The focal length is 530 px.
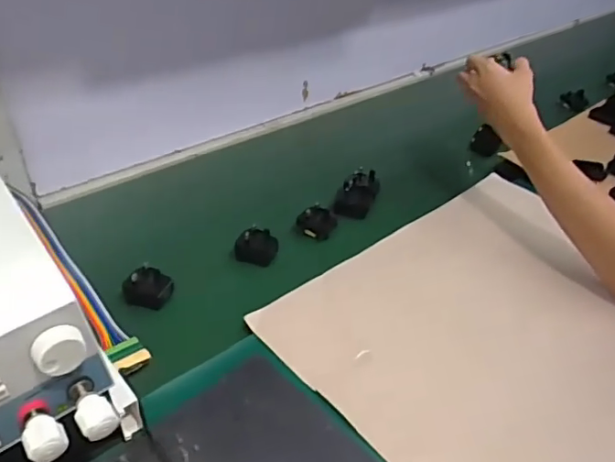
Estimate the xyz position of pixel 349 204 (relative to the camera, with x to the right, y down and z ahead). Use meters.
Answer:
(0.061, -0.038, 0.776)

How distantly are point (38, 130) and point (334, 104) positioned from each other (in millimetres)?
548

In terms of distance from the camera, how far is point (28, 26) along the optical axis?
68.6cm

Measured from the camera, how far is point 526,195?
2.408 feet

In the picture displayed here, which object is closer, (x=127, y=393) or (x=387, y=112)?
(x=127, y=393)

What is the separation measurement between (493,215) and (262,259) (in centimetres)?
36.3

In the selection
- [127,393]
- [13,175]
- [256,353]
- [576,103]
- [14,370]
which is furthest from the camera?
[576,103]

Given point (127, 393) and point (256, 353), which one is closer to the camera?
point (127, 393)

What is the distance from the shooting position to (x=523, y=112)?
0.669 meters

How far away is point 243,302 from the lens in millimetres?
751

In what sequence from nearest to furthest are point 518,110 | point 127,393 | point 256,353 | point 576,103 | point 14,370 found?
point 14,370 < point 127,393 < point 256,353 < point 518,110 < point 576,103

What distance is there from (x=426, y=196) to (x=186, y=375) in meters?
0.480

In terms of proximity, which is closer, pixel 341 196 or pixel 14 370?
pixel 14 370

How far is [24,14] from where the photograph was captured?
2.218 ft

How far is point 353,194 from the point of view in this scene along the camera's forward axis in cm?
77.6

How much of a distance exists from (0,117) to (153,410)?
0.468 metres

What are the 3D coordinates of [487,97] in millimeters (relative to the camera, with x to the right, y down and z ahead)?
(239, -177, 708)

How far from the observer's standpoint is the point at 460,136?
945 mm

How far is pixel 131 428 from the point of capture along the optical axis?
0.481m

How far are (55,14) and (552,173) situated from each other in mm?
675

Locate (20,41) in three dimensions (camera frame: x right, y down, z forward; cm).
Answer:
(-37.1, -24.4, 68.9)

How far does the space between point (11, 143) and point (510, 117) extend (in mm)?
670

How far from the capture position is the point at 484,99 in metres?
0.711
